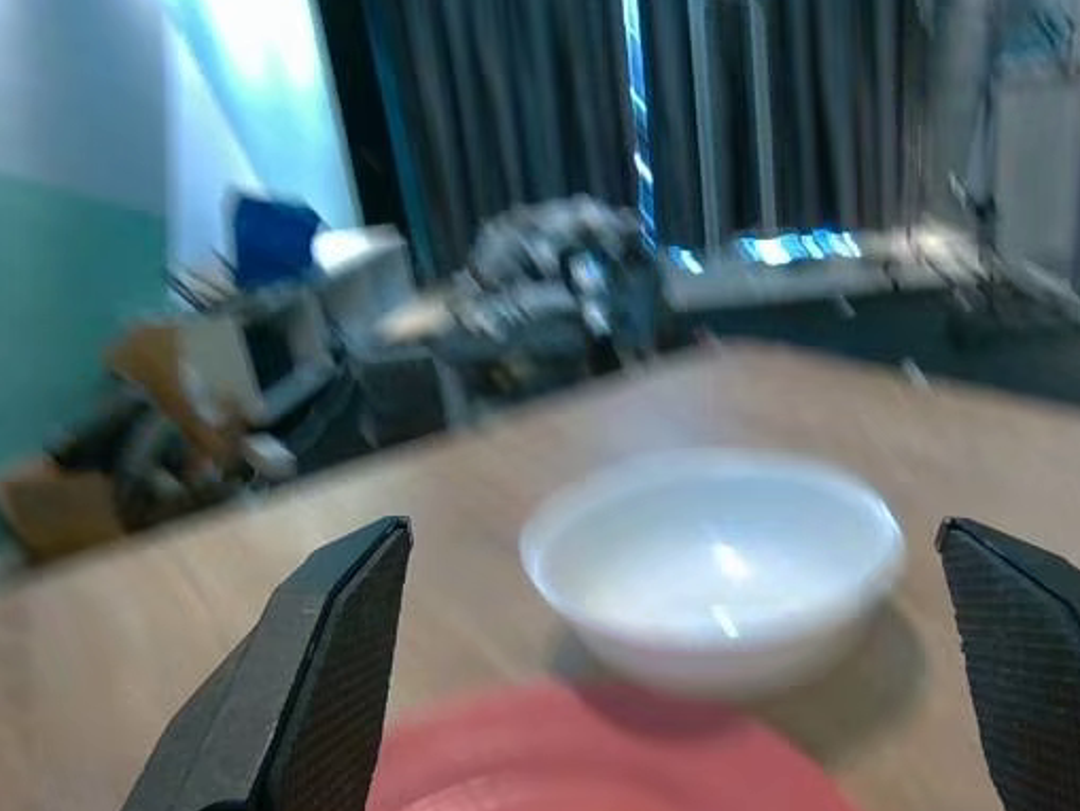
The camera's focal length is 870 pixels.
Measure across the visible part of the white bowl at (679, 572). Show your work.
Real span ≈ 14.1 cm
Edge pixels: (527, 572), (898, 572)
Apparent span = 898 − 527 = 371 px
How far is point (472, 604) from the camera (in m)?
0.416
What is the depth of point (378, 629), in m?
0.092
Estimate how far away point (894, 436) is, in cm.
55.6
